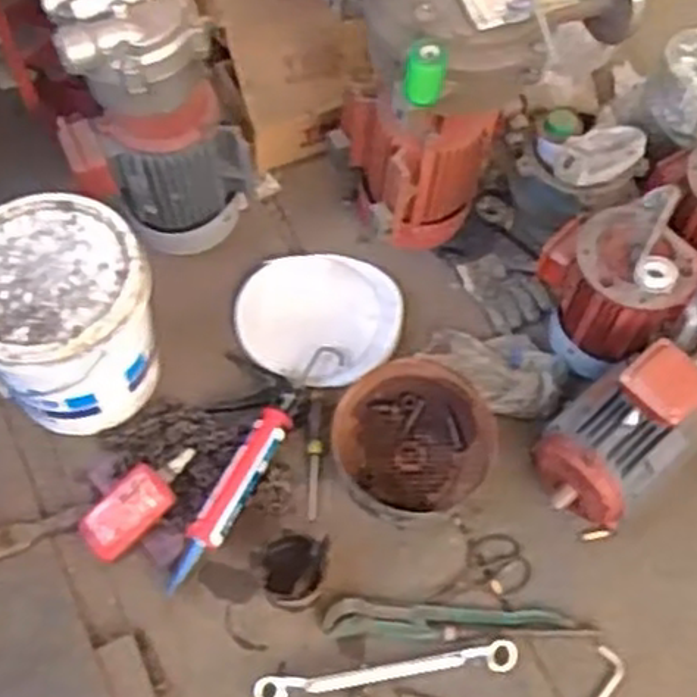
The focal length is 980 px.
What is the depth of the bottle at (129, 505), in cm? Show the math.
Edge pixels: (192, 449), (90, 552)
Actual span ≈ 22.5 cm
Span in pixels = √((192 − 90)² + (552 − 449)²) = 145 px
Distance from the camera = focal length × actual span ÷ span in pixels = 980 × 22.5 ÷ 145 = 152.1 cm
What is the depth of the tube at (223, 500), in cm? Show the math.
Edge pixels: (284, 409), (168, 593)
Actual span ≈ 33.7 cm
Span in pixels = √((284 − 168)² + (593 − 409)²) = 218 px
Distance from the camera = focal length × actual span ÷ span in pixels = 980 × 33.7 ÷ 218 = 151.5 cm
